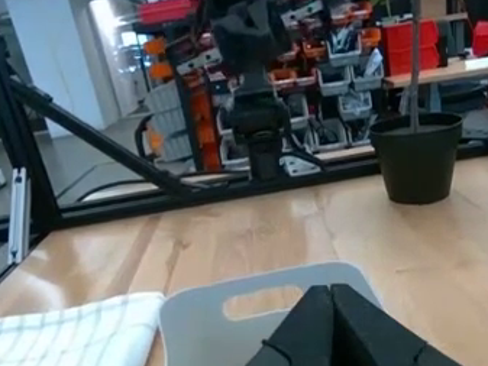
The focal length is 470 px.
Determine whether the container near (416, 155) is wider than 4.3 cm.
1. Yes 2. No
1.
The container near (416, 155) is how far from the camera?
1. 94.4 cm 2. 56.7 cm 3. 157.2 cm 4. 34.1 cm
2.
